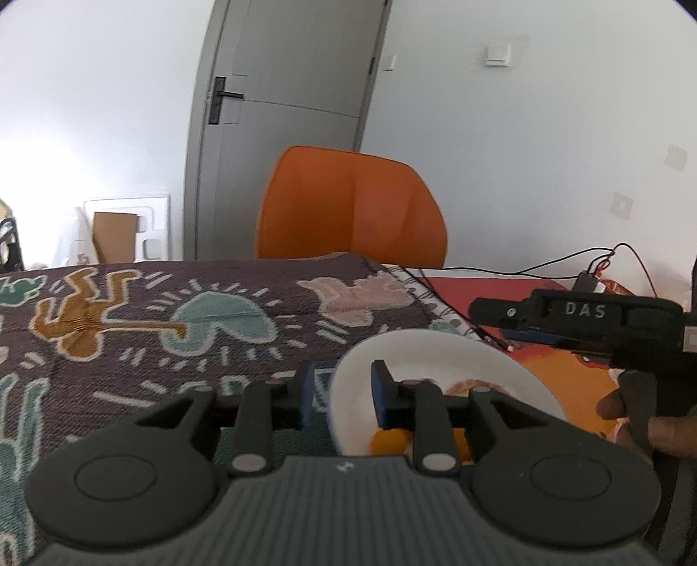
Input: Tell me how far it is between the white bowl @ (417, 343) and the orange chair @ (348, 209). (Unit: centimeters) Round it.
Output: Roughly 52 centimeters.
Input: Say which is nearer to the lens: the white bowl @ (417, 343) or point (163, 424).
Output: point (163, 424)
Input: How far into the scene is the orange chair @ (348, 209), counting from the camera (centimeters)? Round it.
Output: Around 75 centimeters.
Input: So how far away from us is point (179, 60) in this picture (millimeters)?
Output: The depth is 1046 millimeters.
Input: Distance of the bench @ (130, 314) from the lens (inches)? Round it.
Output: The camera is 11 inches from the bench @ (130, 314).
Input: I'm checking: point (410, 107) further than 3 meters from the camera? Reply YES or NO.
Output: NO.
